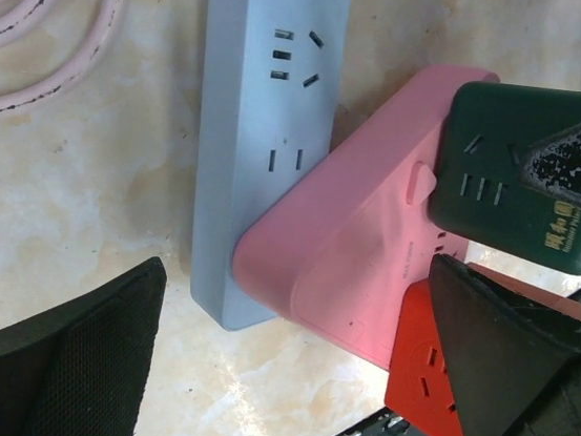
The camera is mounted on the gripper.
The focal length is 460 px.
<question>Which side should the gripper move toward to decrease its distance from the dark green socket cube near (506,117)?</question>
<answer>right</answer>
<question>Taking the dark green socket cube near (506,117) as the fixed target, in which direction, right or left, must the pink adapter travel within the frame?</question>
<answer>right</answer>
<question>In the frame, which way do you look from the pink adapter to find the dark green socket cube near (506,117): down or up?</question>
<answer>up</answer>
